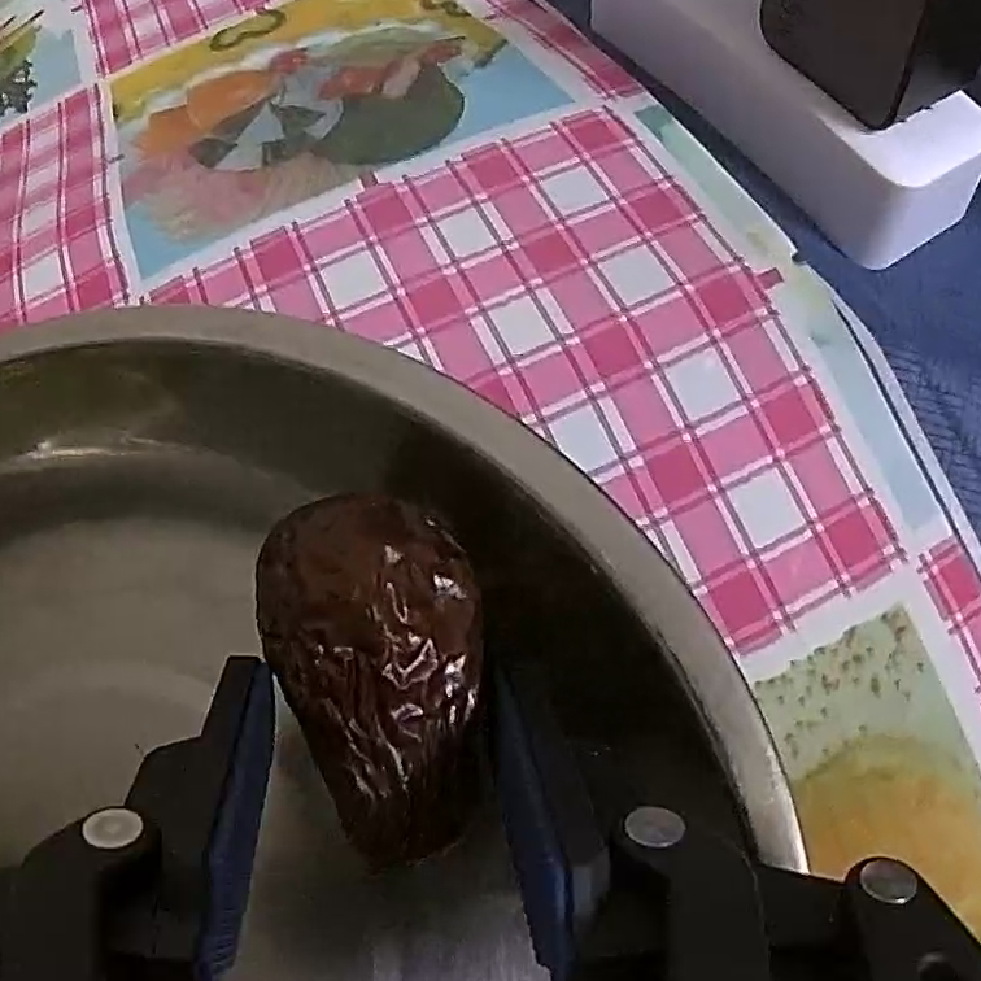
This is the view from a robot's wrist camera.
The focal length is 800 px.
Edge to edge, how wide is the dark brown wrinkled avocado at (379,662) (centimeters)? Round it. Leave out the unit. 3
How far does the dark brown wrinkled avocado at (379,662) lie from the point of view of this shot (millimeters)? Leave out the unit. 107
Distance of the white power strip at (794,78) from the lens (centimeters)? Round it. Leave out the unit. 15
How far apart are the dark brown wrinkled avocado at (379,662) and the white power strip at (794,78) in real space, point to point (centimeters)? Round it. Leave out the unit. 15
